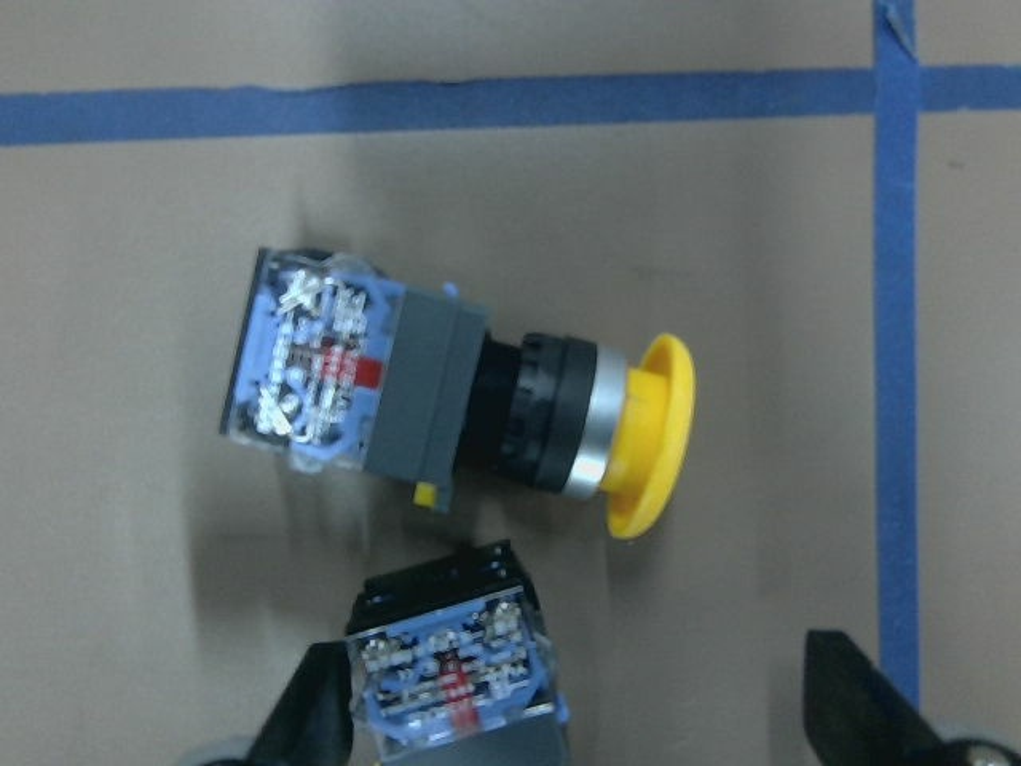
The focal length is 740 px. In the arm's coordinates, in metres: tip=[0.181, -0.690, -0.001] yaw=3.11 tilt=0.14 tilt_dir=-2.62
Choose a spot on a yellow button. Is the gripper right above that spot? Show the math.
Yellow button: pixel (463, 393)
Going straight down, the gripper lands at: (568, 643)
Gap right in the image ≈ -0.024 m
Gap up in the image ≈ 0.057 m
Image right, in the arm's axes = (cos(yaw), sin(yaw)) = (cos(3.11), sin(3.11)) = (-1.000, 0.032)
Image up, in the arm's axes = (-sin(yaw), cos(yaw)) = (-0.032, -1.000)
Move = gap right · image right + gap up · image up = -0.024 · (-1.000, 0.032) + 0.057 · (-0.032, -1.000) = (0.022, -0.058) m
Target = tip + move = (0.181, -0.690) + (0.022, -0.058) = (0.203, -0.748) m
Length of the move = √(0.022² + (-0.058)²) = 0.062 m
Lined up (within 0.02 m)? 0.062 ≥ 0.02, so no
